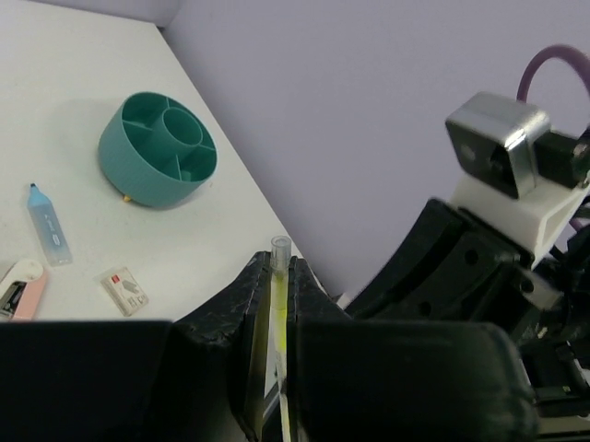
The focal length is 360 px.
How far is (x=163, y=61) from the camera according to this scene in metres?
0.713

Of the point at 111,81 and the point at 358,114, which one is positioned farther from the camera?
the point at 358,114

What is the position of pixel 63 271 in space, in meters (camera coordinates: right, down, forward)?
(-0.265, 0.054, 0.410)

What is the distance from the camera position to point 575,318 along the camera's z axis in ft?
0.686

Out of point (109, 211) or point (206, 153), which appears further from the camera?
point (206, 153)

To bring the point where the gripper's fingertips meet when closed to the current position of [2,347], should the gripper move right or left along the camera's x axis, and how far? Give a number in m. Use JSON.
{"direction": "left", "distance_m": 0.021}

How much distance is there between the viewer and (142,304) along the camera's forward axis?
447 mm

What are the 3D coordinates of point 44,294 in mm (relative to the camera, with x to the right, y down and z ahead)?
(-270, 76, 387)

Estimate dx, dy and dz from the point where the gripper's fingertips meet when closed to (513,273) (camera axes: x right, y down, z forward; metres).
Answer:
(0.109, 0.007, 0.020)

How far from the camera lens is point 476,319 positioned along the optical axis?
0.590ft

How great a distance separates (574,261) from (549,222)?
5.5cm

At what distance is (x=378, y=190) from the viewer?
0.706 metres

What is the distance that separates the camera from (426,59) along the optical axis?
59.9 centimetres

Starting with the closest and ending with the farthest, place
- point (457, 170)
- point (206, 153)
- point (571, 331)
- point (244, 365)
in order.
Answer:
point (244, 365) → point (571, 331) → point (206, 153) → point (457, 170)

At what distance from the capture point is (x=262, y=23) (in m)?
0.694

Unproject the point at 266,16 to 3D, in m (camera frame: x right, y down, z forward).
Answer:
(-0.054, -0.398, 0.686)

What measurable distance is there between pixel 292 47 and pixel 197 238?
0.404 meters

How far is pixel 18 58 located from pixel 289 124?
44.3cm

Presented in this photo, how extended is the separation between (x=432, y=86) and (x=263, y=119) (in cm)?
33.6

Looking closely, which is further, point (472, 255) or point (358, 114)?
point (358, 114)

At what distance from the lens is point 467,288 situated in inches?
6.64

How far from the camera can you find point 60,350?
33 mm

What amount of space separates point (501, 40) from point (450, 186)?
239 mm

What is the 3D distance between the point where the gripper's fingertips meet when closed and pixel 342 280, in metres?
0.676

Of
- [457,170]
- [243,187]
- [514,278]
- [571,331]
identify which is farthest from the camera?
[243,187]

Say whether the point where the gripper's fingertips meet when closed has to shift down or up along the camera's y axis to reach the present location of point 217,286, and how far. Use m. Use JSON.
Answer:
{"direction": "down", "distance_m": 0.081}

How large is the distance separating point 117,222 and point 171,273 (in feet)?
0.332
